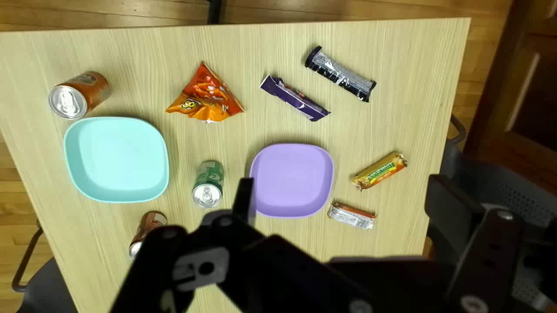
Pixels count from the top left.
In terms of distance to the camera, which is greater: the spot at (x=50, y=281) or the purple plate at (x=291, y=180)? Format: JSON
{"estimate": "spot at (x=50, y=281)"}
Based on this photo, what's the distance between the pale wood-grain table at (x=417, y=65) and the spot at (x=50, y=281)? I need it in inches. Format: JSON
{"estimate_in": 51.1}
Report the depth value at the pale wood-grain table at (x=417, y=65). I need it in inches. Format: JSON
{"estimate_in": 25.4}
Compute the depth of the spot at (x=152, y=143) in camera coordinates. I need it in inches. Format: JSON
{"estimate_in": 25.1}
Checking: how far is the spot at (x=47, y=192) from my camera right now? I need it in inches. Format: JSON
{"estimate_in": 25.8}
